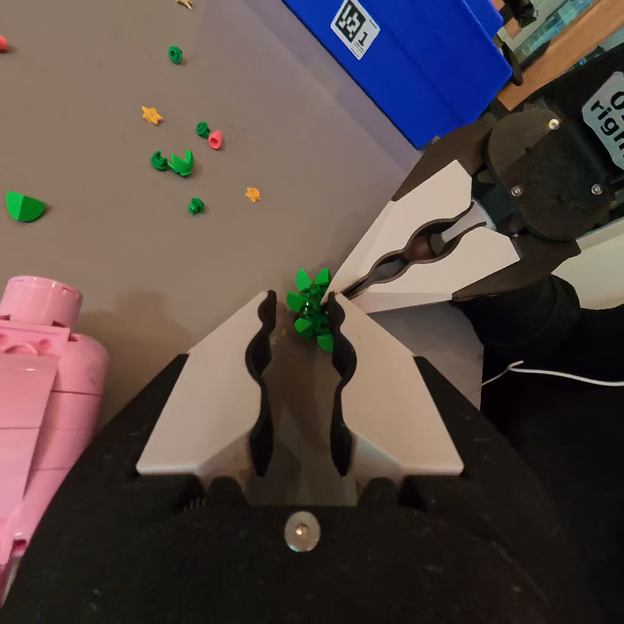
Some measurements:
between the spot at pixel (263, 127) and the spot at pixel (6, 136) which is further from camera spot at pixel (263, 127)
What's the 3D distance the spot at pixel (263, 127) to the spot at pixel (604, 508), in centimetres? Number only. 32.3
Guess how far the spot at pixel (295, 362) is from the lens. (Unit: centimetres) Number only. 16.5
Taking the spot at pixel (115, 134) as the closer one, how much farther is the spot at pixel (366, 137), in centimetres? Number only. 15.3
How far back from the lens is the spot at pixel (604, 508), in centimetres? Number only. 17.4
What's the z-distance of the spot at pixel (513, 282) from the camera, in centimetres? Number only. 15.7
In the actual world, the spot at pixel (6, 136) is how far from the spot at pixel (295, 362), in centimetres? Number only. 15.8
